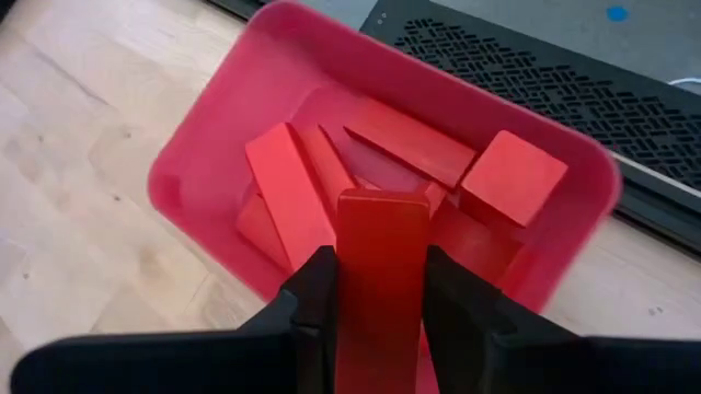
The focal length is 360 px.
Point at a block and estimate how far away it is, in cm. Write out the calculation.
Position in the image: (380, 126)
Edges: (399, 160), (420, 122)
Apparent span = √((420 − 399)² + (160 − 122)²) = 43 px
Physical span ≈ 2.5 cm
Distance = focal length × physical span ÷ apparent span = 360 × 2.5 ÷ 43 = 20.9 cm
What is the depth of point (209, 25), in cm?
28.1
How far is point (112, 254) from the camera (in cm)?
26.3
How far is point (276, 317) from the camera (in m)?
0.063
